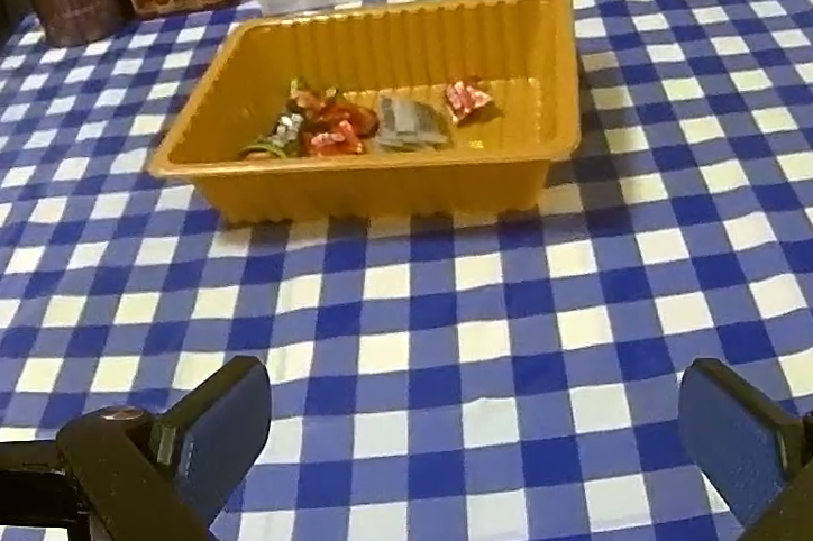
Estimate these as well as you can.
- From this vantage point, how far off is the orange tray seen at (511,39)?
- About 64.8 cm
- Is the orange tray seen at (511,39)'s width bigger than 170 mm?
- Yes
